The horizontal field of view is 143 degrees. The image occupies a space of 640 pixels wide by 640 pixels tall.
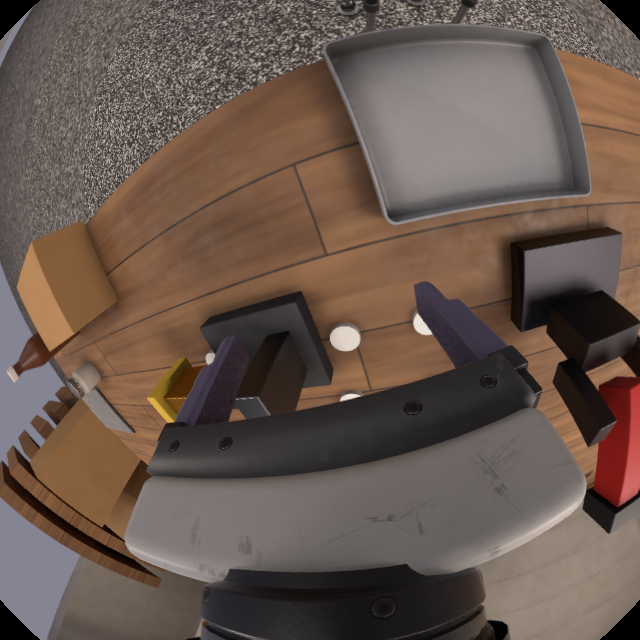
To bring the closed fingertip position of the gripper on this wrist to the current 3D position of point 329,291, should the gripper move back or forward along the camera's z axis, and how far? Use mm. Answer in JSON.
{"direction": "forward", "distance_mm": 129}

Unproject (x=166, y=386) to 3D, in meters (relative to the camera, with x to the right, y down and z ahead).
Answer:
(-0.178, 0.077, 0.253)

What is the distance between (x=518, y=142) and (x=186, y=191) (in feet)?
1.19

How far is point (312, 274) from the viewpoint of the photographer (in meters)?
0.27

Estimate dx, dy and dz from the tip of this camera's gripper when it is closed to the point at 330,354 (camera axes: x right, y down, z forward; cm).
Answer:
(1.0, 4.2, 17.4)

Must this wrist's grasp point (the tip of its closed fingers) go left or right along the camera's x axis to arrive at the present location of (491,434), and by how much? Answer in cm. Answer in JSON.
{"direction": "right", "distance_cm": 3.1}

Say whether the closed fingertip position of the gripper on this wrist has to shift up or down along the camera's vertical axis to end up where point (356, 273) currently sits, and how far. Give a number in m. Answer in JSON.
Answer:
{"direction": "up", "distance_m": 0.051}

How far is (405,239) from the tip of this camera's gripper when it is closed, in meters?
0.14

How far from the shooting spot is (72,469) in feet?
3.50

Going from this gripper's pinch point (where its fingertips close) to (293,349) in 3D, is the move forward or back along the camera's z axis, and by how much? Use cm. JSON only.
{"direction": "forward", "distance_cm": 12.6}

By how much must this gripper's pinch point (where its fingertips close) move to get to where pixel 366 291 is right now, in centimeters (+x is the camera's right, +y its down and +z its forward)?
(4.7, -3.3, 12.1)

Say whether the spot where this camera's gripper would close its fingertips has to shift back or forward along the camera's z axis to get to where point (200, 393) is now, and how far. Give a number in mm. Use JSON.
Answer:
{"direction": "back", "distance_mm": 44}

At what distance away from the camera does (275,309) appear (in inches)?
10.58

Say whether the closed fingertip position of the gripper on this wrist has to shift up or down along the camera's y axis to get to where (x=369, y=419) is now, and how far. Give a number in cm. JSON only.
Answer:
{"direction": "down", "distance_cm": 2.1}

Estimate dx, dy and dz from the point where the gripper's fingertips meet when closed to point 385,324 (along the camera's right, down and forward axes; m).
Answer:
(0.072, 0.003, 0.138)

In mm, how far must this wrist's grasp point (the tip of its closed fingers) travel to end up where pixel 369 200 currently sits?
144

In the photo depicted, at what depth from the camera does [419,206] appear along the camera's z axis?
21.5 centimetres

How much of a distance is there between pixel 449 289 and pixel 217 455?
0.27 m

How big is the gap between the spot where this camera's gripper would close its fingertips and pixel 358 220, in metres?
0.14

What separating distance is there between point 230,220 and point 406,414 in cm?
26.7
